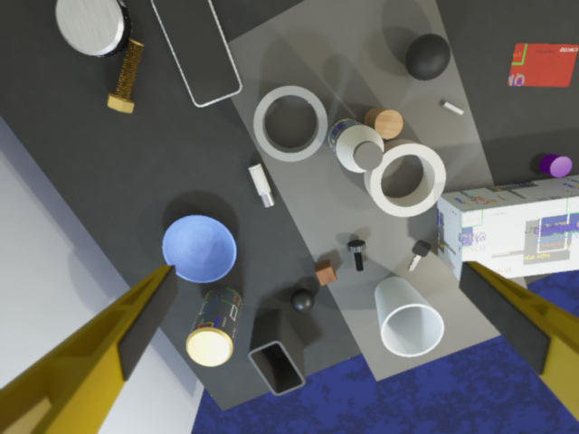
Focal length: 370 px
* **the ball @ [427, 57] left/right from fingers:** right 163 millimeters
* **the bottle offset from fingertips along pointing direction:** 285 millimeters
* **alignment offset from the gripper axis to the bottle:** right 64 millimeters, up 12 millimeters
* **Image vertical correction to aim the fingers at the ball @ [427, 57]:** up
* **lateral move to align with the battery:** left 49 millimeters
